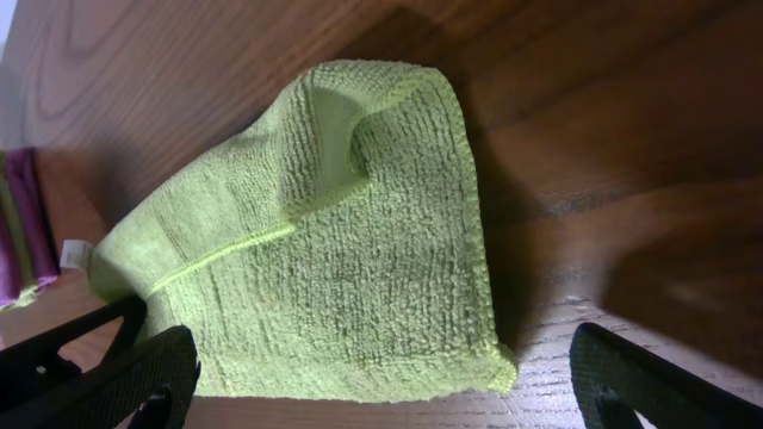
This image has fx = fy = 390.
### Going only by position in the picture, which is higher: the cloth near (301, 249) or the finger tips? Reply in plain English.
In the picture, the cloth near (301, 249) appears higher than the finger tips.

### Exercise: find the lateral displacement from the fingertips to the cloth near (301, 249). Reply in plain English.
The side-to-side move that centers the gripper on the cloth near (301, 249) is 29 mm left.

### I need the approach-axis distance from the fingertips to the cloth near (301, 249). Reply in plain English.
Depth-wise, along the approach, the cloth near (301, 249) lies in front of the fingers by 55 mm.

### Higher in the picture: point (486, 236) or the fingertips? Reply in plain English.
Point (486, 236) is higher in the picture.

